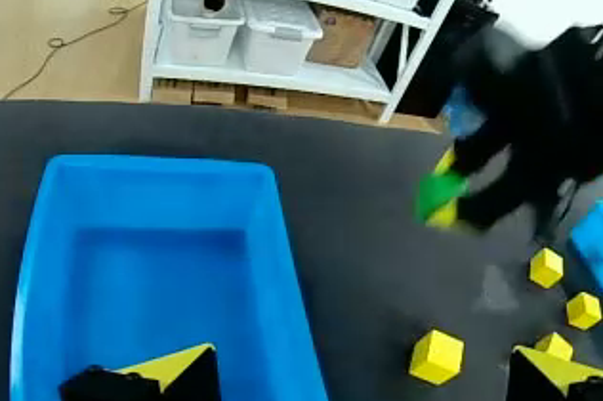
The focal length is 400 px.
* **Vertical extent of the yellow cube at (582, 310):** 2.9 centimetres
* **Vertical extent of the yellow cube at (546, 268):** 2.8 centimetres
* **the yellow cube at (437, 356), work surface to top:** 2.9 centimetres
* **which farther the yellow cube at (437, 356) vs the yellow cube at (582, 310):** the yellow cube at (582, 310)
